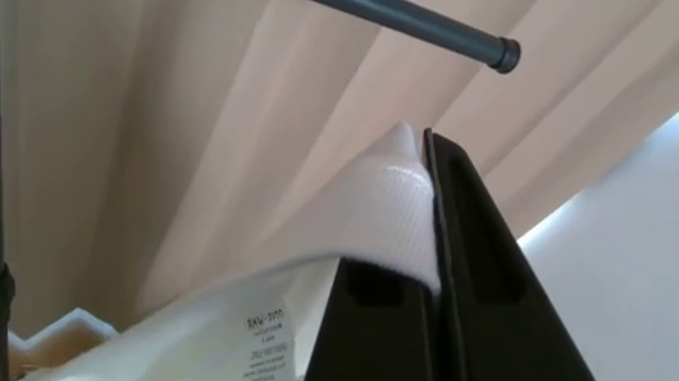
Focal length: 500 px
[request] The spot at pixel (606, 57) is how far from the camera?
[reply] Around 67.7 cm.
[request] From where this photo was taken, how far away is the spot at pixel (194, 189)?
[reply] Estimated at 86.1 cm.
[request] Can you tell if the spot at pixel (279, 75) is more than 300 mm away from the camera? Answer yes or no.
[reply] yes
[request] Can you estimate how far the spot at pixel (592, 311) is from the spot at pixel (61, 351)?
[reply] Just about 114.6 cm.
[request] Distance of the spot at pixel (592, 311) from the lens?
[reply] Roughly 93.5 cm from the viewpoint.
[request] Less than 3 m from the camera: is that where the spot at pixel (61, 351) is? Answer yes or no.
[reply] yes
